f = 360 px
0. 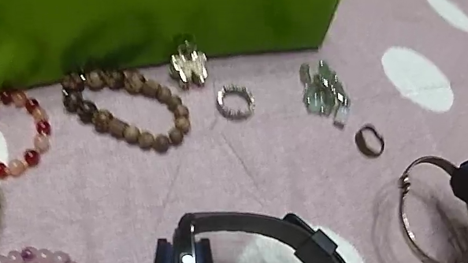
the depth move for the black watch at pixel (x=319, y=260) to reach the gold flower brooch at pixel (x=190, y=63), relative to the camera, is farther
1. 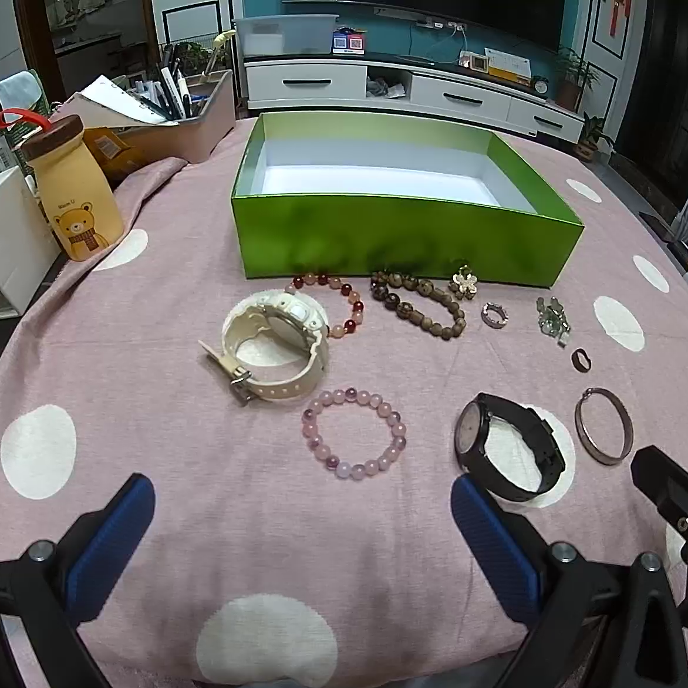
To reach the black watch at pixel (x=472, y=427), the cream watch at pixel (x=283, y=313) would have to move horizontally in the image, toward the right.
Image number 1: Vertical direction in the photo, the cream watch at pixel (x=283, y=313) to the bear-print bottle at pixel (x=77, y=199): up.
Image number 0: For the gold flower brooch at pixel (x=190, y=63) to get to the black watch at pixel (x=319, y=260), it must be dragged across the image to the right.
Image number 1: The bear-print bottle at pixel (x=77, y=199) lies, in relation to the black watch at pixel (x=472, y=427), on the left side of it in the image.
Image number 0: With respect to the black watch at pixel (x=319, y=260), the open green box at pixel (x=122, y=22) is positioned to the left in the frame.
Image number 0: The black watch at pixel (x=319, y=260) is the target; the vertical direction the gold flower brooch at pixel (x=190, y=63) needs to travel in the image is down.
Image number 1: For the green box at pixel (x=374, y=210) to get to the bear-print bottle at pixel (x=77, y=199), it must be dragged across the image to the left.
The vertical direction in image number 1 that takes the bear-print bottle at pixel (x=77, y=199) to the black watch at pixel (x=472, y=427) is down.
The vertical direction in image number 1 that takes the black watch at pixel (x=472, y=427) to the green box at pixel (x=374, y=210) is up.
